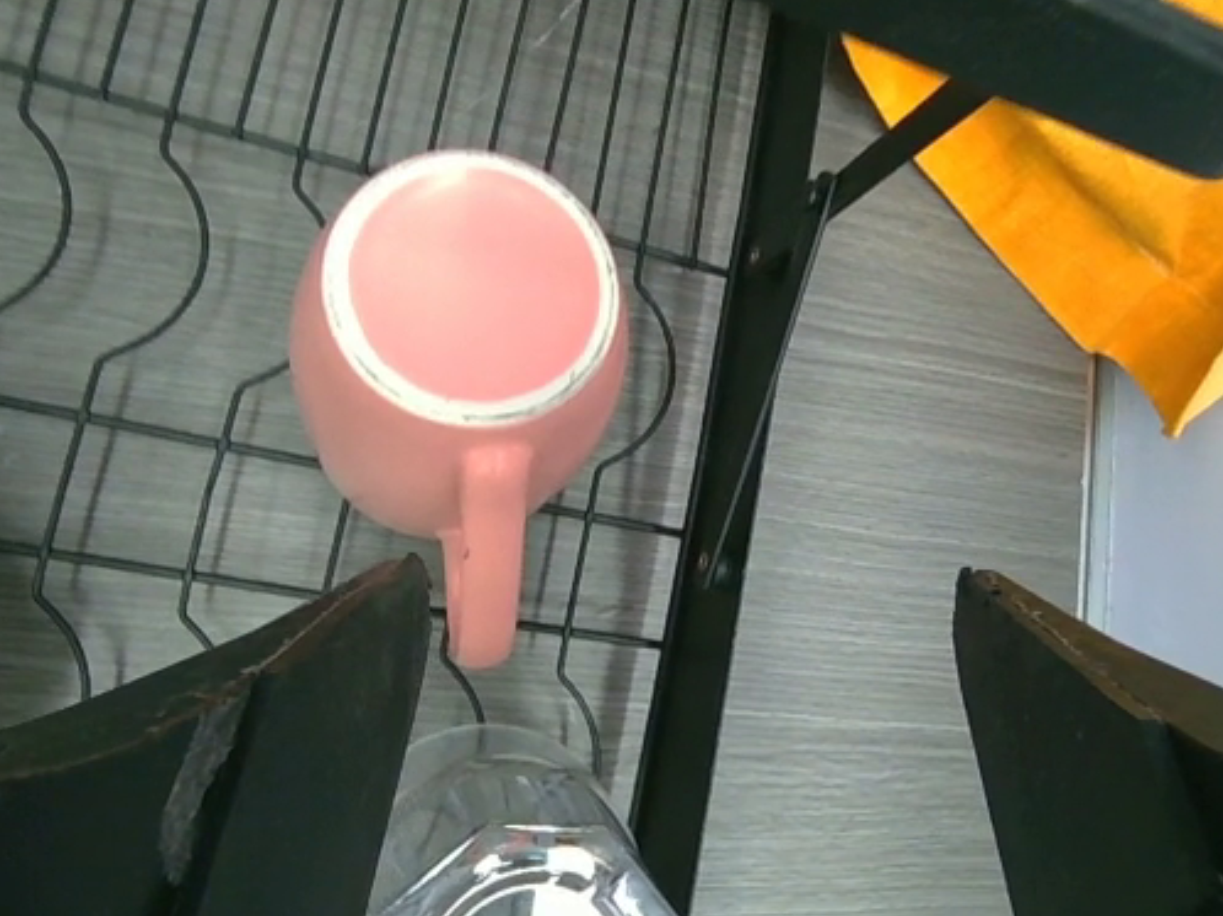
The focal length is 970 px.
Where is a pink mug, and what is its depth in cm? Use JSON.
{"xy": [460, 313], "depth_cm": 18.8}
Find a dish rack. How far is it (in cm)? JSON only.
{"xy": [170, 69], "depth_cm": 28.5}
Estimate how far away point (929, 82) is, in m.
0.35
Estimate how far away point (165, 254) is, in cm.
28.0
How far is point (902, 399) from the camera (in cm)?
36.6
